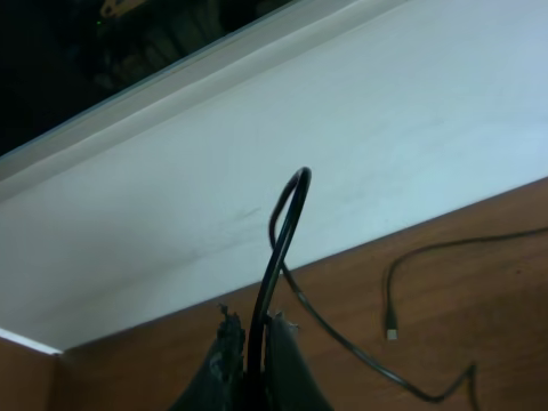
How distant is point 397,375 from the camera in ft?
1.612

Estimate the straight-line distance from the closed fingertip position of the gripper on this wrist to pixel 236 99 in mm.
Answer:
339

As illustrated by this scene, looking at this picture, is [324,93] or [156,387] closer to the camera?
[324,93]

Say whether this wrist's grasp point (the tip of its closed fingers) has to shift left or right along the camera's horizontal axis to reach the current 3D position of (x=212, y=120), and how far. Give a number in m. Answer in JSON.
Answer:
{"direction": "left", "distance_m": 0.064}

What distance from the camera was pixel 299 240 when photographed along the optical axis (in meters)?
0.598

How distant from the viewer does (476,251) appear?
54.8cm

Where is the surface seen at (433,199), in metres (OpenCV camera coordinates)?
(0.243, -0.010, 0.574)

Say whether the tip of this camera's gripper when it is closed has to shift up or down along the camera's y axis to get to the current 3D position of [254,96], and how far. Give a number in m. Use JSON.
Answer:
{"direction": "up", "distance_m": 0.151}

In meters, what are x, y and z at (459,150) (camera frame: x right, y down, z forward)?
(0.250, -0.075, 0.507)

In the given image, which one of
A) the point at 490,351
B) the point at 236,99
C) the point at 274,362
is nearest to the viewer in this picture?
the point at 274,362

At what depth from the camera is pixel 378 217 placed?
0.586 m

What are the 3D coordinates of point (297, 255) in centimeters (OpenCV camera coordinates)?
(3.9, 8.3, 62.6)

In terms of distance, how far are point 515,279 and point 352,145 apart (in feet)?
0.948

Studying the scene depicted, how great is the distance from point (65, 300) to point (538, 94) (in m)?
0.760

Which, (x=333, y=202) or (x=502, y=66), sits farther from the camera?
(x=333, y=202)

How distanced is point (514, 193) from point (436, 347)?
10.69 inches

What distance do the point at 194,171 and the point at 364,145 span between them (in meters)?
0.217

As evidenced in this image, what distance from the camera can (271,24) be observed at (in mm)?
373

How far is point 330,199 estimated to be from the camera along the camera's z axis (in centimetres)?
53.7

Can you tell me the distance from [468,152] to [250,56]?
1.086ft

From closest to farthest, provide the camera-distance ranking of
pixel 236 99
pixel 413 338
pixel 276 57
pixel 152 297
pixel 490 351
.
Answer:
pixel 276 57, pixel 236 99, pixel 490 351, pixel 413 338, pixel 152 297

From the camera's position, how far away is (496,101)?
0.455 meters

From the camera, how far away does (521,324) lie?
473 mm

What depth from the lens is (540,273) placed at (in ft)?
1.637

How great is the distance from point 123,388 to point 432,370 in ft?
1.660

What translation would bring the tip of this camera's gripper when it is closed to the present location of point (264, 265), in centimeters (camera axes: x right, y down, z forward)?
(-1.3, 6.8, 53.9)
